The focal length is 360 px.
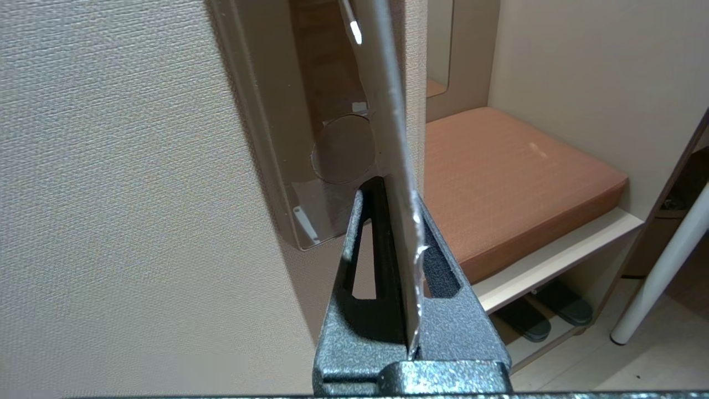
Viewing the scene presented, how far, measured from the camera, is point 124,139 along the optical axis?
14.4 centimetres

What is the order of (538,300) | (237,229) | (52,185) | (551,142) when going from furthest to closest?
(538,300)
(551,142)
(237,229)
(52,185)

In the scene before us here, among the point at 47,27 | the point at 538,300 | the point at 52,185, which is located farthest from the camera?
the point at 538,300

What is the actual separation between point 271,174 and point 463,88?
0.937m

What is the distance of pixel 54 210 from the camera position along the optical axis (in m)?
0.146

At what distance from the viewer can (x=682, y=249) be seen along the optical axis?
0.753 m

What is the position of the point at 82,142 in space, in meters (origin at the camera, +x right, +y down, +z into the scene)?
(-0.105, -0.026, 0.138)

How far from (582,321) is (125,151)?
1.152 metres

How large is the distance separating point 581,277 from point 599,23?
2.104 ft

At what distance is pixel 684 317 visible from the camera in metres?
1.039

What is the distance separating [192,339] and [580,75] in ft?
2.918

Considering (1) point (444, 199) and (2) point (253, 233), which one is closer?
(2) point (253, 233)

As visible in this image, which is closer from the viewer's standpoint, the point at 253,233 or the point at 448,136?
the point at 253,233

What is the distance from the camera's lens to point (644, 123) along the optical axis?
69.2 cm

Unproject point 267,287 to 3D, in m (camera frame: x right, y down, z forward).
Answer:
(-0.055, 0.050, 0.229)

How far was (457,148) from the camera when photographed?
2.899 feet

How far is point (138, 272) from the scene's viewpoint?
0.589 ft

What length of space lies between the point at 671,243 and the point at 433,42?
709mm

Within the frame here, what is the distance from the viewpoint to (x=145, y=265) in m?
0.179

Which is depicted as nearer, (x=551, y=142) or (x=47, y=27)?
(x=47, y=27)

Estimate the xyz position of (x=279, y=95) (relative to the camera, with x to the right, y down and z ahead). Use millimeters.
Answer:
(-30, -46, 145)

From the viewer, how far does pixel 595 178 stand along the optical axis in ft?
2.453

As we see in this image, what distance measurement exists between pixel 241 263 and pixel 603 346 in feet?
3.821
